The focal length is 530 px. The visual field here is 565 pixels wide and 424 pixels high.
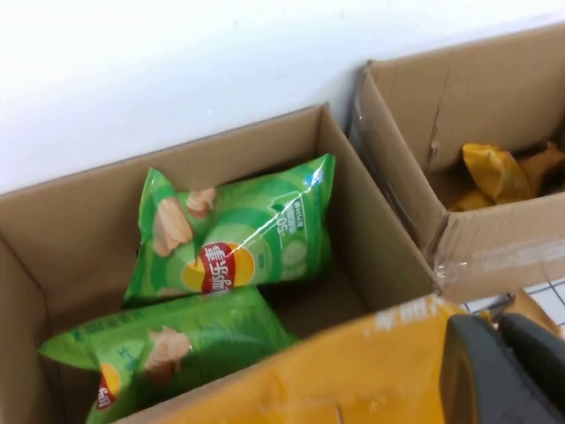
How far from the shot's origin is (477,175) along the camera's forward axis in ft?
2.03

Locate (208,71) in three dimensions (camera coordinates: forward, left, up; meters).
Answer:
(0.470, 0.062, 0.129)

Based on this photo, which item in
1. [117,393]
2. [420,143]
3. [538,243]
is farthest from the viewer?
[420,143]

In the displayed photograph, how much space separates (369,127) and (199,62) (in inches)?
6.69

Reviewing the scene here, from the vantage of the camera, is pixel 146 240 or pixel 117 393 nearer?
pixel 117 393

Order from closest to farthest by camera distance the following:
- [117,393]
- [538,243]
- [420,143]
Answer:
[117,393] < [538,243] < [420,143]

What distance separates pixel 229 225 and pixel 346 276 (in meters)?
0.17

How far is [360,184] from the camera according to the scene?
0.48 m

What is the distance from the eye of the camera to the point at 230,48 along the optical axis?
45.9 centimetres

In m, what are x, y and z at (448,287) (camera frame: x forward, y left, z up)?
(0.523, -0.165, -0.068)

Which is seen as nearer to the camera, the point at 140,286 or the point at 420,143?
the point at 140,286

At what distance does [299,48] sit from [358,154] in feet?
0.41

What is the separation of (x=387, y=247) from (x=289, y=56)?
19.4 cm

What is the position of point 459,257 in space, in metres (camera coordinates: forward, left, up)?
(0.461, -0.155, -0.034)

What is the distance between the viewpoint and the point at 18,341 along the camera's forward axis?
421 mm

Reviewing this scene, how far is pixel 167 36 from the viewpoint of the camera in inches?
16.70

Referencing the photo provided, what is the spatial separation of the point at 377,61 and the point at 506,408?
18.66 inches

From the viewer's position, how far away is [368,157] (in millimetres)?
521

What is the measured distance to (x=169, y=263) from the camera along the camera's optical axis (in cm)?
46.0

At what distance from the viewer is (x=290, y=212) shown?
0.49 m

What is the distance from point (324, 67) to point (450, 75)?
126mm

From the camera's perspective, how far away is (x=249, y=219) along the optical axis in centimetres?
47.3

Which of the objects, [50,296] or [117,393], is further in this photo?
[50,296]
